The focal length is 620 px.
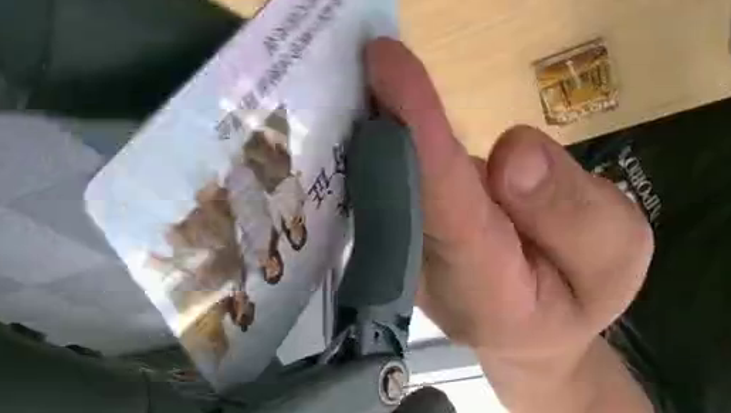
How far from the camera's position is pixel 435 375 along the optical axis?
3.718 m

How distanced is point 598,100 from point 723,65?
94mm

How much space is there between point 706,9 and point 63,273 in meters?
2.698

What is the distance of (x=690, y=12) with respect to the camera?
0.451 meters

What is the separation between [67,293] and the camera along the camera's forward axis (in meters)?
2.813

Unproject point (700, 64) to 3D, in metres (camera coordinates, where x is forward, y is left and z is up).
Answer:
(0.496, -0.262, 0.110)

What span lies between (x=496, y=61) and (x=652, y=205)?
1.227 ft

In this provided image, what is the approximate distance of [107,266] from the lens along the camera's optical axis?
257.2 centimetres

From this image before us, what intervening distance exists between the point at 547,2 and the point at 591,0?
3.0cm

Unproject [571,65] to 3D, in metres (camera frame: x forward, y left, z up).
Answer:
(0.485, -0.158, 0.107)

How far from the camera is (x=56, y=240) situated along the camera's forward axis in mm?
2356

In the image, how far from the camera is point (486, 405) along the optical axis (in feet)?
11.780

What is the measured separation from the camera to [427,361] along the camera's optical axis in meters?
3.766

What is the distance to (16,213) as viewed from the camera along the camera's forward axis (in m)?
2.179

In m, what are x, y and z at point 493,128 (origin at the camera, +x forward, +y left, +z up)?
(0.562, -0.114, 0.069)

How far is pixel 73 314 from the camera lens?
302.8 cm
